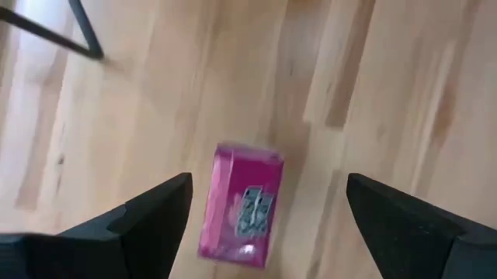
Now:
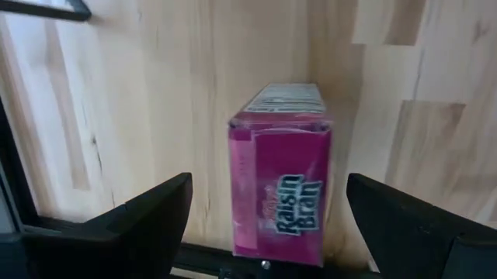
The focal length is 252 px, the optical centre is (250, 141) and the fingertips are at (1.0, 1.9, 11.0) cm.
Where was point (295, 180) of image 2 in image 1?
[256, 191]
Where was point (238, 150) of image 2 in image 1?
[219, 167]
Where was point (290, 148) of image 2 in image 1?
[256, 170]
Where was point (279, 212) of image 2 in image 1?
[241, 216]
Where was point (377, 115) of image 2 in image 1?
[315, 178]
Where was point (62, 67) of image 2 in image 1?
[57, 90]
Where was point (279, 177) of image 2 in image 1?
[246, 188]
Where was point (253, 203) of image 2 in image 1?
[223, 208]
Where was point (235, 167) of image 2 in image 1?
[215, 180]
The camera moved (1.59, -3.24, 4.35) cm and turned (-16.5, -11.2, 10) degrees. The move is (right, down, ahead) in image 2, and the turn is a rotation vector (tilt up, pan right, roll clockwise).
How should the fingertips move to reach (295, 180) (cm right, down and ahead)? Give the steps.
Match in image 1: (256, 191)
Lens distortion: small
Corrected for the turn = (256, 191) rotated by (16.5, 11.2, -10) degrees = (308, 112)
Shift in y = 112 - 180 = -68 px
Pixels from centre = 112 - 141 = -29 px
Depth = (focal length × move down - pixels from centre × move ahead) / shift = (252 × (-3.24) - (-29) × 4.35) / (-68) = (-816.48 - (-126.15)) / (-68) = -690.33 / (-68) = 10.2 cm
Right of the camera = (x - centre x) × depth / focal length = (295 - 250) × 10.2 / 252 = 1.8 cm
Down from the camera = (y - centre y) × depth / focal length = (180 - 141) × 10.2 / 252 = 1.6 cm
From the fingertips = (right, down, depth) - fingertips = (1.8, 1.6, 10.2) - (1.0, 1.9, 11.0) = (0.8, -0.3, -0.8) cm
Between the fingers? yes
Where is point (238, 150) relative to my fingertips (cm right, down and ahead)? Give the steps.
Match in image 1: (219, 167)
Lens distortion: small
Corrected for the turn = (219, 167) rotated by (16.5, 11.2, -10) degrees = (267, 95)
Shift in y = 95 - 150 = -55 px
Pixels from centre = 95 - 141 = -46 px
Depth = (focal length × move down - pixels from centre × move ahead) / shift = (252 × (-3.24) - (-46) × 4.35) / (-55) = (-816.48 - (-200.1)) / (-55) = -616.38 / (-55) = 11.2 cm
Right of the camera = (x - centre x) × depth / focal length = (238 - 250) × 11.2 / 252 = -0.5 cm
Down from the camera = (y - centre y) × depth / focal length = (150 - 141) × 11.2 / 252 = 0.4 cm
From the fingertips = (right, down, depth) - fingertips = (-0.5, 0.4, 11.2) - (1.0, 1.9, 11.0) = (-1.5, -1.5, 0.2) cm
Between the fingers? maybe
